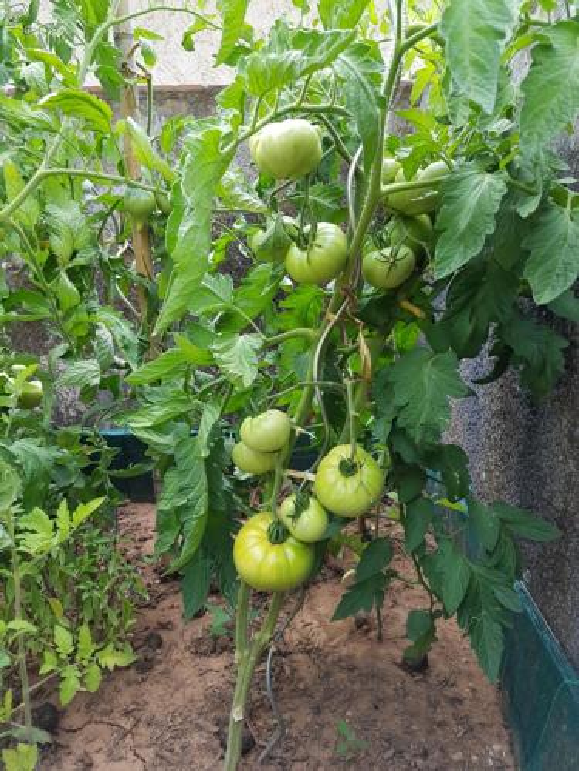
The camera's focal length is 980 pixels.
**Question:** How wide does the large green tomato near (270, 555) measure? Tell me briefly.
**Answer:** About 3.6 inches across.

